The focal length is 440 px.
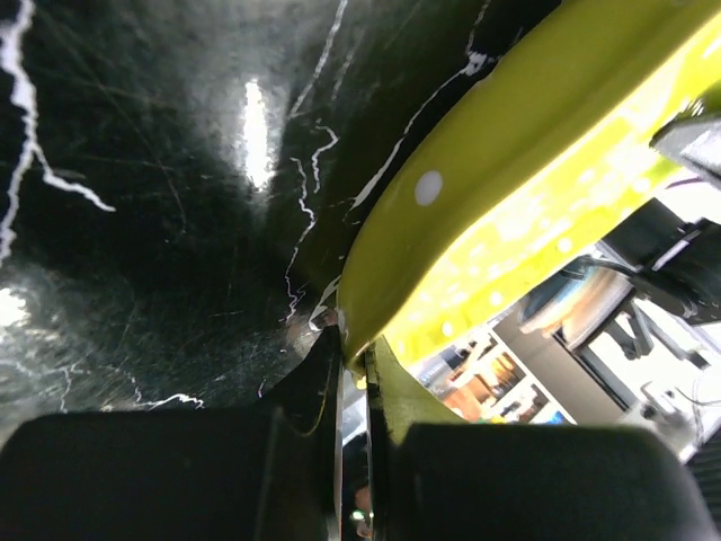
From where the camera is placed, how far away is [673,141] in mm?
173

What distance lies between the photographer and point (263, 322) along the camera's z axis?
0.12m

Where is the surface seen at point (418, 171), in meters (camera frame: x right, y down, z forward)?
(0.012, -0.022, 0.093)

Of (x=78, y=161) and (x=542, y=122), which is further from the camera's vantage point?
(x=542, y=122)

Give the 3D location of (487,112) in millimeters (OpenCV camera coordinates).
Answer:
(24, -31, 83)

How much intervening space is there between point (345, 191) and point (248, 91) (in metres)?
0.04

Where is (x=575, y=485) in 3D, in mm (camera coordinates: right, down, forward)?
(15, 14, 30)

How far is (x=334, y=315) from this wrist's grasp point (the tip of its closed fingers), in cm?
1.5

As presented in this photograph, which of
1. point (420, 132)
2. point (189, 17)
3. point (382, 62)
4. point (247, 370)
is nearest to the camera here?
point (189, 17)

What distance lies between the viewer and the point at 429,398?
0.08 metres

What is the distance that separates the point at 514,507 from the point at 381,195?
85 mm

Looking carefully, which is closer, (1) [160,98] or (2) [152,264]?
(1) [160,98]

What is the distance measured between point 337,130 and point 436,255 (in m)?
0.03

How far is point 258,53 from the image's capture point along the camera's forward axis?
54 millimetres

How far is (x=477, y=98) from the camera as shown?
0.09 meters

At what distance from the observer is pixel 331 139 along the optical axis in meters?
0.08

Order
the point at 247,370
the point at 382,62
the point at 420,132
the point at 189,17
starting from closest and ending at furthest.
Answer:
the point at 189,17
the point at 382,62
the point at 420,132
the point at 247,370

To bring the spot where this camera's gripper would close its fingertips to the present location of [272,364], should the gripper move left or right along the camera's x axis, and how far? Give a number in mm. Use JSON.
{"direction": "left", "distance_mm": 31}

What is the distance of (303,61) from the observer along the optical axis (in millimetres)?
60

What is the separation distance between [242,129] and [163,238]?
0.02 meters

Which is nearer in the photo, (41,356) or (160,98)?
(160,98)

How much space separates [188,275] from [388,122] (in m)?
0.05

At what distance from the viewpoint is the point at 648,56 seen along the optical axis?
2.64 inches

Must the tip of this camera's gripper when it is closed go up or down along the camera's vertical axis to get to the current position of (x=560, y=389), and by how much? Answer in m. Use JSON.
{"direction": "down", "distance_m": 0.457}

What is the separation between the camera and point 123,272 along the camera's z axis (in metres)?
0.07

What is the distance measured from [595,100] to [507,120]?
0.048 ft

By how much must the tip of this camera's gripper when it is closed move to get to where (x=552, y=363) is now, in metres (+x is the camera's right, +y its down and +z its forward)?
(0.803, 0.354, 1.689)
